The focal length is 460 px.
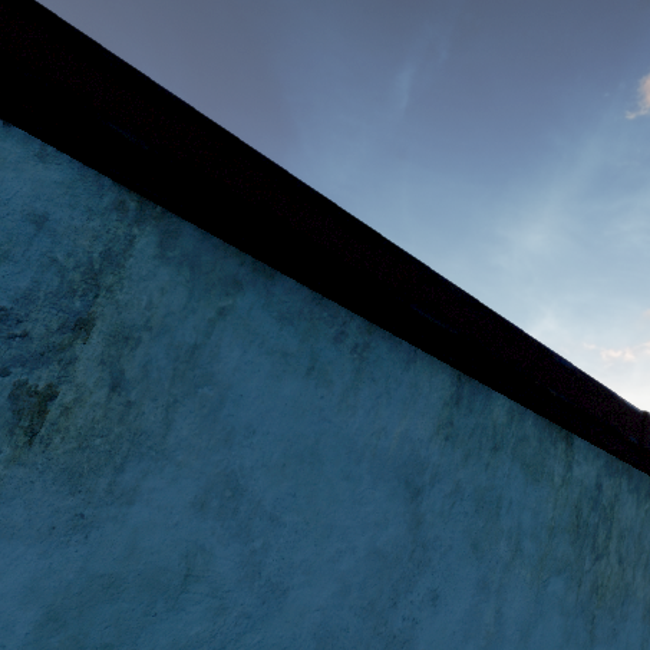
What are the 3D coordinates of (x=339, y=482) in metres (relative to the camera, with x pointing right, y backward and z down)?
(0.05, -1.50, 0.53)

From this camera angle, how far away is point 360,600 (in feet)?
4.95

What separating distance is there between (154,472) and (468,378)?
1.18m

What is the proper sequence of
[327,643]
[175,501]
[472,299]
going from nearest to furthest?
[175,501] → [327,643] → [472,299]

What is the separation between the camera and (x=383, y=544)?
5.13 feet

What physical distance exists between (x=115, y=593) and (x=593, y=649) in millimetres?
2193

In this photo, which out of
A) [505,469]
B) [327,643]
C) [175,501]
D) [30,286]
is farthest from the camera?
[505,469]

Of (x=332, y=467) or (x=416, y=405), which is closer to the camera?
(x=332, y=467)

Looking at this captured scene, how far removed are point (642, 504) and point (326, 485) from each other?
1.96m

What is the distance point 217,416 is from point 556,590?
176 centimetres

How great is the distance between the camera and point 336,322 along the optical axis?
1.54m

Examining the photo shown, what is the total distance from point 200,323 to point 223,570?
0.71m

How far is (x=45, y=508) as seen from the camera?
45.3 inches

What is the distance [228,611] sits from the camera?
4.32ft

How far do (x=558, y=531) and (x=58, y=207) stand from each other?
7.44 feet

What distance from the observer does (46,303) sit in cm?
119

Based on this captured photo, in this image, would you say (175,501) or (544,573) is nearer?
(175,501)

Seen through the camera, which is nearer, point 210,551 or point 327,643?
point 210,551

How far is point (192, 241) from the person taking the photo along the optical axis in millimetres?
1352

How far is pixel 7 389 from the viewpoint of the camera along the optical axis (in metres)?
1.14

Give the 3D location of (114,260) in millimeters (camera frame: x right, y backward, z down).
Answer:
(-541, -1259, -164)

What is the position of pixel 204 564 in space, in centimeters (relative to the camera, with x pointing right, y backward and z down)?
(-33, -130, 67)

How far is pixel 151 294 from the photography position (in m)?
1.29
